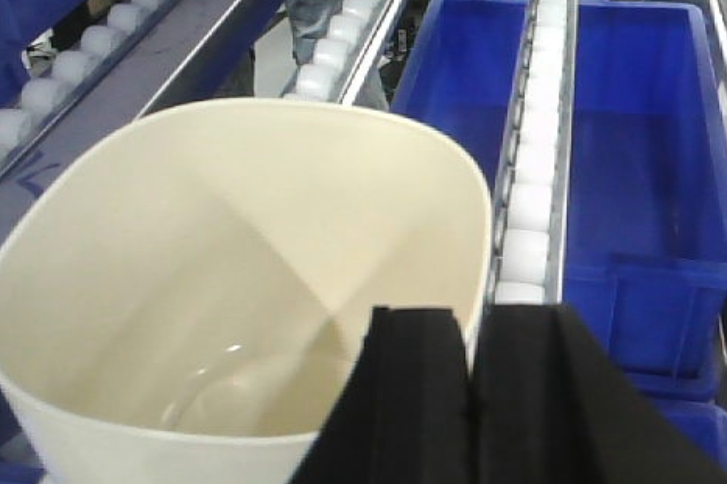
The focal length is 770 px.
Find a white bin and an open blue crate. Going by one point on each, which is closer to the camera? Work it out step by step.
White bin: at (204, 270), depth ~ 28.9 cm
Open blue crate: at (642, 161), depth ~ 90.8 cm
Depths: 28.9 < 90.8
Closer: white bin
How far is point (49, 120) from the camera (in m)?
0.47
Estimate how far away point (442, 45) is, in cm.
97.7
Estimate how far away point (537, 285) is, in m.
0.36
